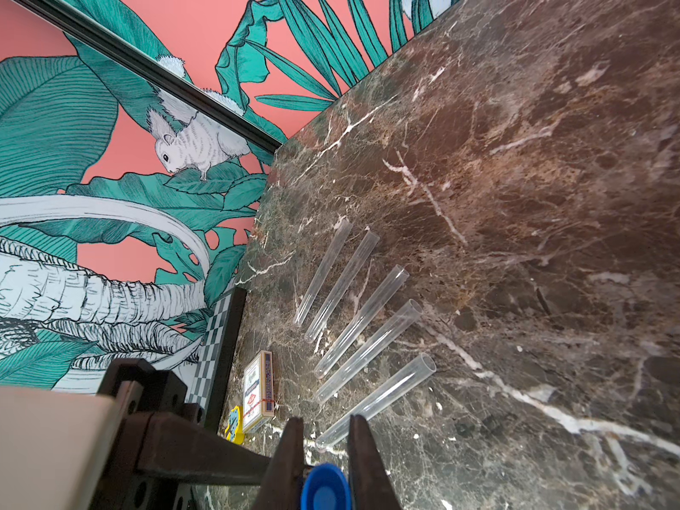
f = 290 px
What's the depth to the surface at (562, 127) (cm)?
The surface at (562, 127) has a depth from the camera of 20.6 cm.
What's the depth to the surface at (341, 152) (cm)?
The surface at (341, 152) has a depth from the camera of 45.1 cm.
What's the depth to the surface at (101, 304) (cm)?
The surface at (101, 304) has a depth from the camera of 56.0 cm.
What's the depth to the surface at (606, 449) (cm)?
The surface at (606, 449) has a depth from the camera of 14.1 cm.
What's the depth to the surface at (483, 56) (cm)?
The surface at (483, 56) has a depth from the camera of 28.3 cm.
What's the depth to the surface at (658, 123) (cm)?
The surface at (658, 123) has a depth from the camera of 16.8 cm.
